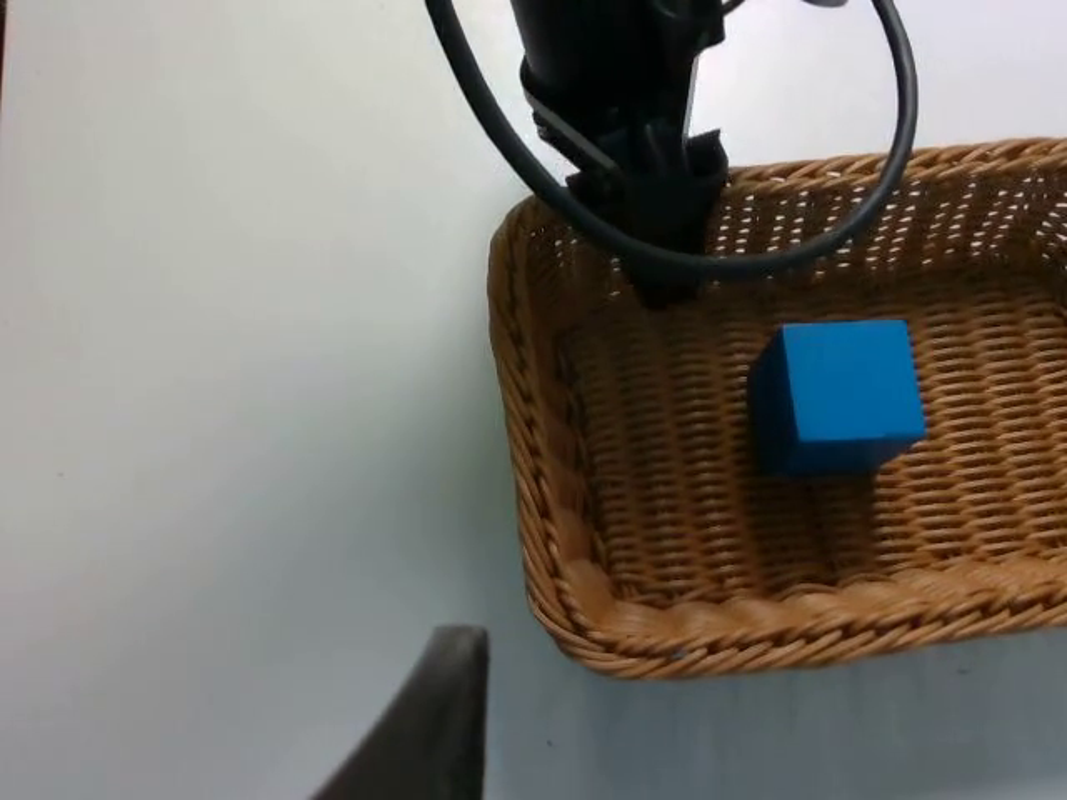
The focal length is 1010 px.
> i wonder if the blue cube at x=837, y=399 is wider than 0.14 m
1. No
2. Yes
1. No
> need distance the brown woven wicker basket at x=667, y=640 to the blue cube at x=837, y=399
1. 0.279 m
2. 0.181 m
3. 0.118 m
4. 0.430 m
3. 0.118 m
> How far is the brown woven wicker basket at x=667, y=640 from me, looking through this camera?
1. 0.354 m
2. 0.109 m
3. 0.060 m
4. 0.196 m
1. 0.354 m
> what is distance of the blue cube at x=837, y=399 to the camera
1. 0.633 m
2. 0.393 m
3. 1.019 m
2. 0.393 m
